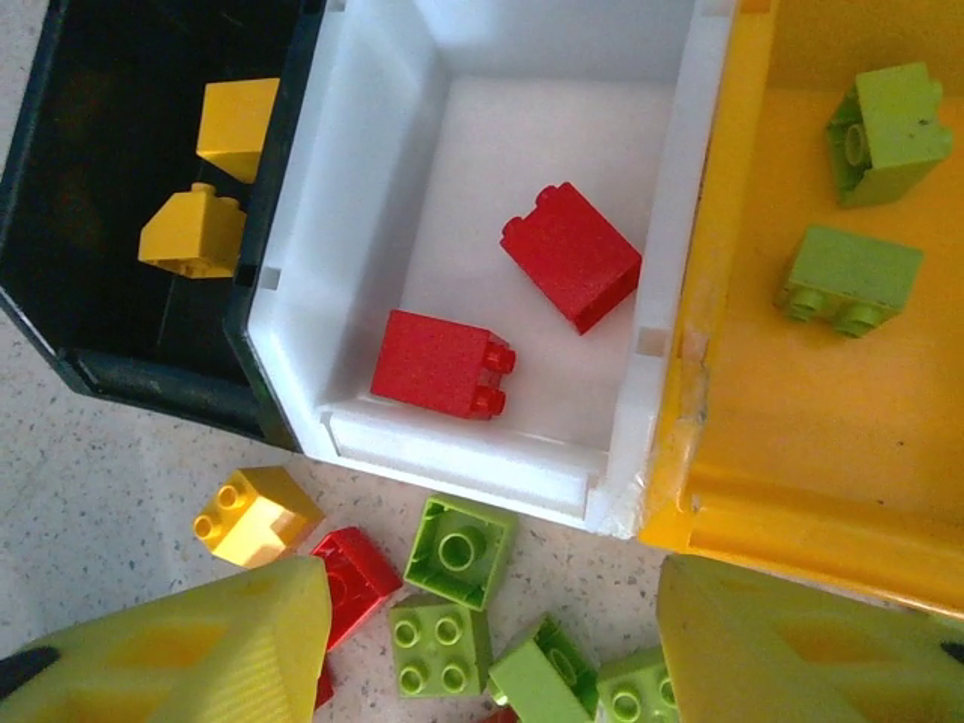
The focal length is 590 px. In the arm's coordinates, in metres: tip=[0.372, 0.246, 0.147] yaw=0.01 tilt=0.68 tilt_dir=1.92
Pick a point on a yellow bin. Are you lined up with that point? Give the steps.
Yellow bin: at (768, 408)
Where the gripper would land, going straight down: (574, 527)
Gap right in the image ≈ 0.064 m
Gap up in the image ≈ 0.038 m
Image right, in the arm's axes = (cos(yaw), sin(yaw)) = (cos(0.01), sin(0.01)) = (1.000, 0.010)
Image up, in the arm's axes = (-sin(yaw), cos(yaw)) = (-0.010, 1.000)
Move = gap right × image right + gap up × image up = 0.064 × (1.000, 0.010) + 0.038 × (-0.010, 1.000) = (0.064, 0.039) m
New position = tip + move = (0.372, 0.246) + (0.064, 0.039) = (0.436, 0.285) m
Distance to move = √(0.064² + 0.039²) = 0.075 m
Lined up (within 0.02 m)? 0.075 ≥ 0.02, so no
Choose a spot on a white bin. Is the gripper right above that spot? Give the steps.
White bin: at (454, 443)
Where the gripper would land, going straight down: (574, 527)
Gap right in the image ≈ -0.037 m
Gap up in the image ≈ 0.027 m
Image right, in the arm's axes = (cos(yaw), sin(yaw)) = (cos(0.01), sin(0.01)) = (1.000, 0.010)
Image up, in the arm's axes = (-sin(yaw), cos(yaw)) = (-0.010, 1.000)
Move = gap right × image right + gap up × image up = -0.037 × (1.000, 0.010) + 0.027 × (-0.010, 1.000) = (-0.037, 0.027) m
New position = tip + move = (0.372, 0.246) + (-0.037, 0.027) = (0.335, 0.273) m
Distance to move = √((-0.037)² + 0.027²) = 0.046 m
Lined up (within 0.02 m)? 0.046 ≥ 0.02, so no
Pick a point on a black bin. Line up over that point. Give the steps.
Black bin: at (91, 363)
Where the gripper would land, going straight down: (574, 527)
Gap right in the image ≈ -0.194 m
Gap up in the image ≈ 0.064 m
Image right, in the arm's axes = (cos(yaw), sin(yaw)) = (cos(0.01), sin(0.01)) = (1.000, 0.010)
Image up, in the arm's axes = (-sin(yaw), cos(yaw)) = (-0.010, 1.000)
Move = gap right × image right + gap up × image up = -0.194 × (1.000, 0.010) + 0.064 × (-0.010, 1.000) = (-0.195, 0.062) m
New position = tip + move = (0.372, 0.246) + (-0.195, 0.062) = (0.177, 0.308) m
Distance to move = √((-0.195)² + 0.062²) = 0.205 m
Lined up already (within 0.02 m)? 0.205 ≥ 0.02, so no
